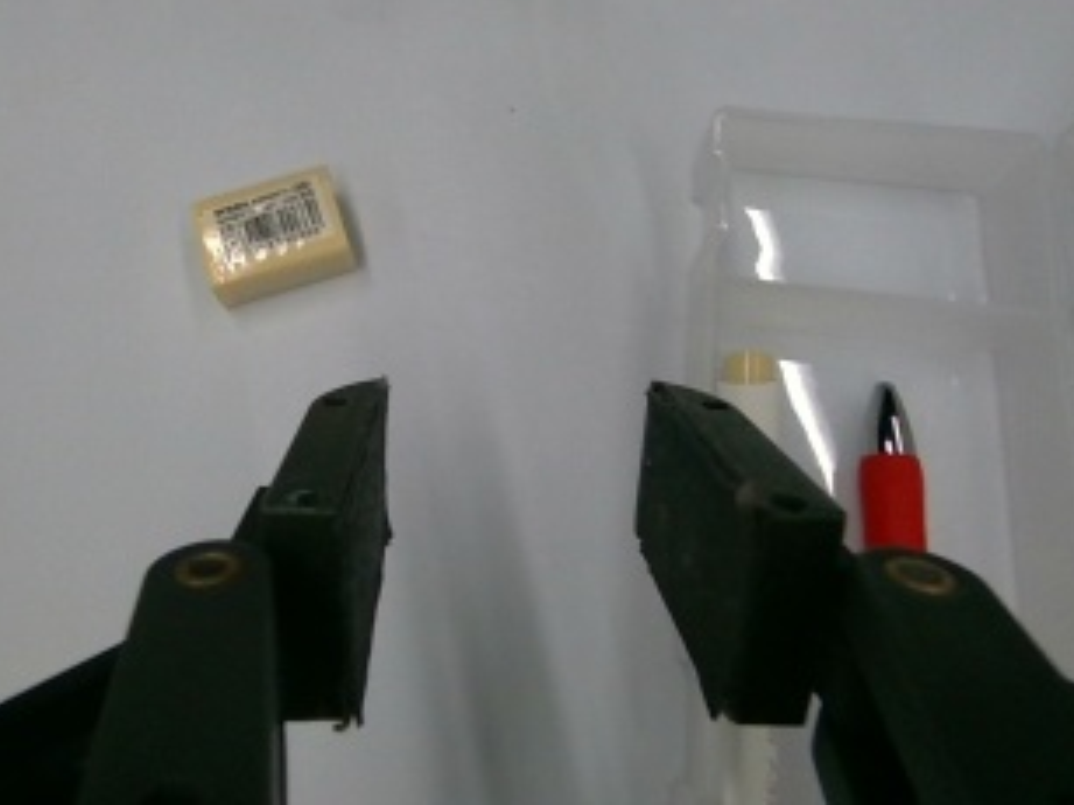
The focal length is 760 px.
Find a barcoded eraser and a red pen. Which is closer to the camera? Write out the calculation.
Barcoded eraser: pixel (274, 243), depth ≈ 16.9 cm
Red pen: pixel (890, 477), depth ≈ 14.9 cm
Compare the depths: 14.9 < 16.9
Closer: red pen
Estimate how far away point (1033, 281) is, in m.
0.174
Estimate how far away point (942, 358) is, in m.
0.169
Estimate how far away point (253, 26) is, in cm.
20.4
